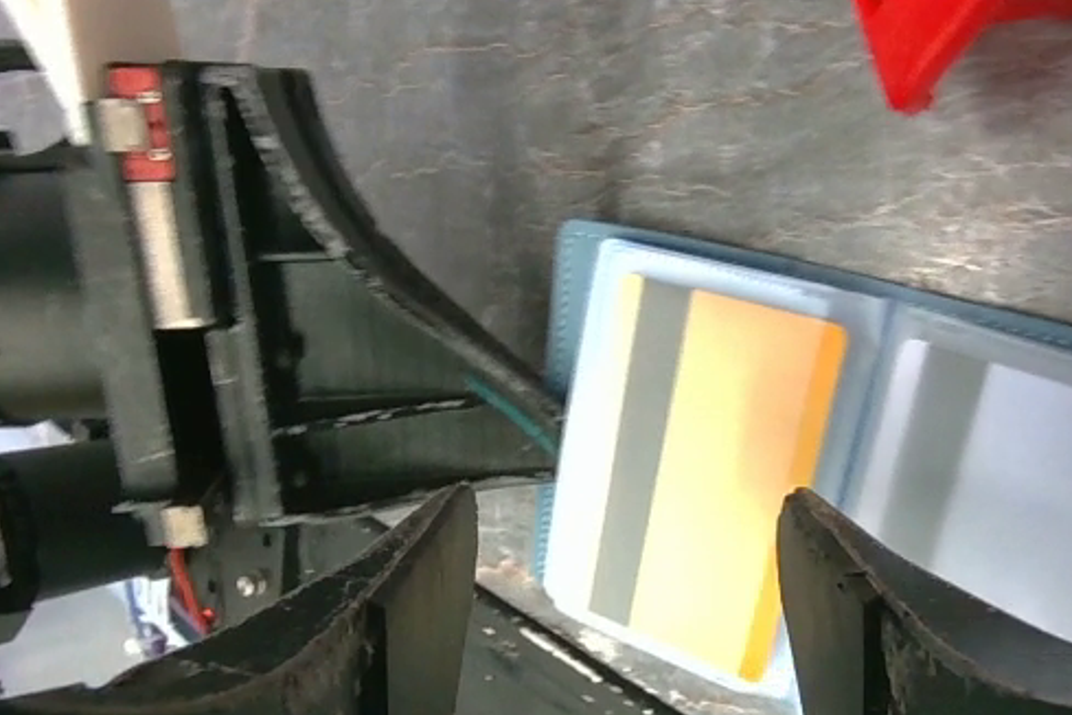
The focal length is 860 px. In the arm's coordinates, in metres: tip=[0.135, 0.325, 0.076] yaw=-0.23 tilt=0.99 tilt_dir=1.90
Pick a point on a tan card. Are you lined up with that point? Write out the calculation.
Tan card: pixel (737, 472)
Going straight down, the gripper lands at: (765, 470)
Offset right in the image ≈ -0.007 m
Offset up in the image ≈ -0.001 m
Image right, in the arm's axes = (cos(yaw), sin(yaw)) = (cos(-0.23), sin(-0.23)) = (0.974, -0.228)
Image up, in the arm's axes = (-sin(yaw), cos(yaw)) = (0.228, 0.974)
Move = offset right * image right + offset up * image up = -0.007 * (0.974, -0.228) + (-0.001) * (0.228, 0.974) = (-0.007, 0.001) m
New position = tip + move = (0.135, 0.325) + (-0.007, 0.001) = (0.128, 0.326) m
Distance to move = sqrt((-0.007)^2 + 0.001^2) = 0.007 m
Lined up (within 0.02 m)? 0.007 < 0.02, so yes
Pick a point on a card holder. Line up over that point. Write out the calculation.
Card holder: pixel (1013, 461)
Going straight down, the gripper lands at: (765, 470)
Offset right in the image ≈ 0.050 m
Offset up in the image ≈ 0.006 m
Image right, in the arm's axes = (cos(yaw), sin(yaw)) = (cos(-0.23), sin(-0.23)) = (0.974, -0.228)
Image up, in the arm's axes = (-sin(yaw), cos(yaw)) = (0.228, 0.974)
Move = offset right * image right + offset up * image up = 0.050 * (0.974, -0.228) + 0.006 * (0.228, 0.974) = (0.050, -0.006) m
New position = tip + move = (0.135, 0.325) + (0.050, -0.006) = (0.185, 0.319) m
Distance to move = sqrt(0.050^2 + (-0.006)^2) = 0.050 m
Lined up to begin with (within 0.02 m)? 0.050 >= 0.02, so no
